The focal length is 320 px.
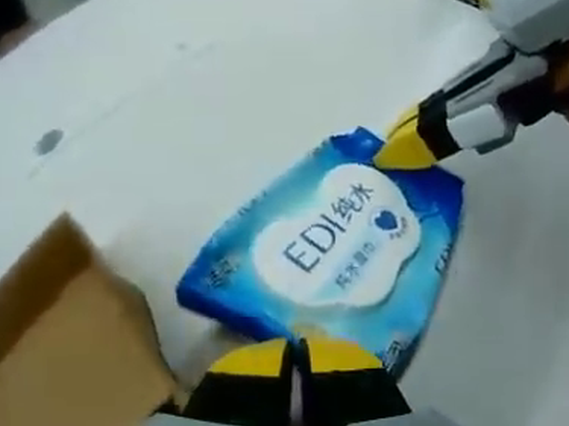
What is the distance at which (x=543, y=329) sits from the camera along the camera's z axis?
0.541 ft

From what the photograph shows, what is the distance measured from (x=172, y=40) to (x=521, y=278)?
0.492 m

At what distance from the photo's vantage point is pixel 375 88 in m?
0.304

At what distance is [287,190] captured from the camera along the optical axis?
19.3 centimetres

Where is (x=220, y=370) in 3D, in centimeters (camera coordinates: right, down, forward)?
(-1.9, 4.7, 8.6)

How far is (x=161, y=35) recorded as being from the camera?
15.91 inches

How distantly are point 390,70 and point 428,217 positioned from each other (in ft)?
0.710

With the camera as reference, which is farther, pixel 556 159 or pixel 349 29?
pixel 349 29

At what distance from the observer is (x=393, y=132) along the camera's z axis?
19.7 cm

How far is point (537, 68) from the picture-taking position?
11.0 centimetres

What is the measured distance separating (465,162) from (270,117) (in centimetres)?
18.1

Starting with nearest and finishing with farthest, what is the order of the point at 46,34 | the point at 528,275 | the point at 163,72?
the point at 528,275
the point at 163,72
the point at 46,34

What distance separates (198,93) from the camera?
0.314m

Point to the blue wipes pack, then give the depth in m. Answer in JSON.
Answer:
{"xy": [328, 235], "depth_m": 0.176}

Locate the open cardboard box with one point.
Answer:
(43, 396)

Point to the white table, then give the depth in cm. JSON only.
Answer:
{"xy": [255, 46], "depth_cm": 36.0}

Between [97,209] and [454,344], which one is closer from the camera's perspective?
[454,344]

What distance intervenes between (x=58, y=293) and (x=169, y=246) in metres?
0.095

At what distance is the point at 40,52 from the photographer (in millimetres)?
460

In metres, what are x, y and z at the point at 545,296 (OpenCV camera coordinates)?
(0.196, 0.067, 0.178)
